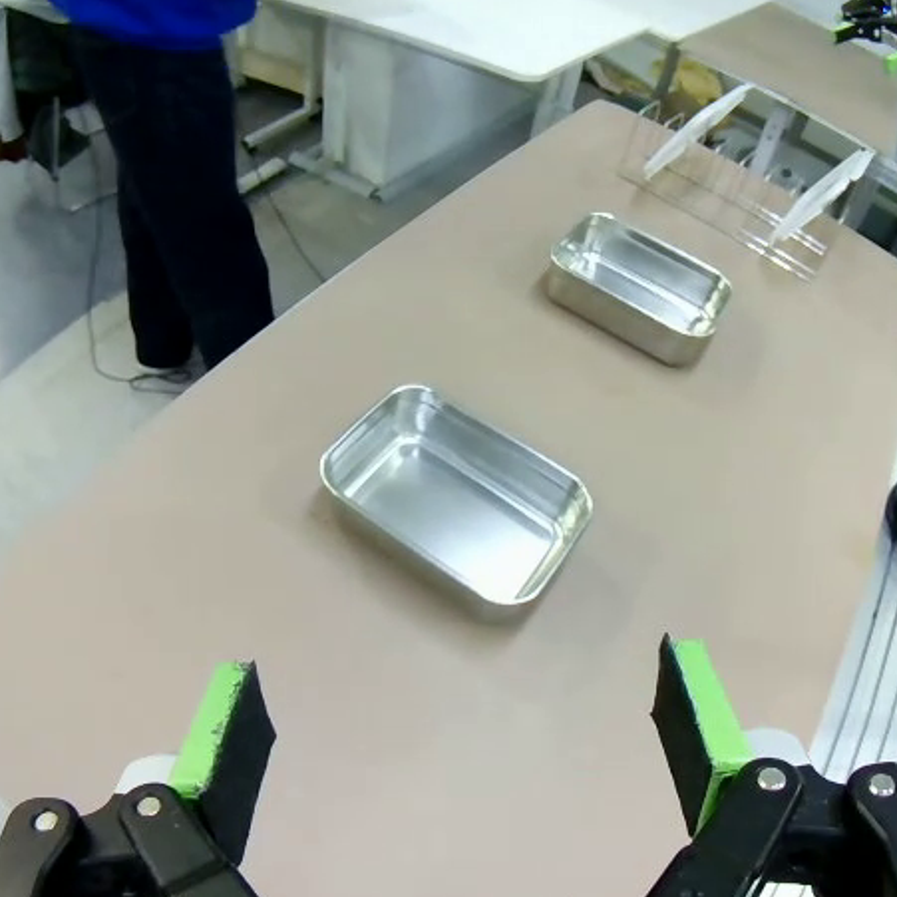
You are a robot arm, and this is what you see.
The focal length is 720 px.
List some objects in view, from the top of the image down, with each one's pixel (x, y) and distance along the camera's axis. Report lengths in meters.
1. wire dish rack: [748, 195]; 0.955 m
2. silver metal tray: [667, 303]; 0.766 m
3. silver metal tray: [450, 492]; 0.585 m

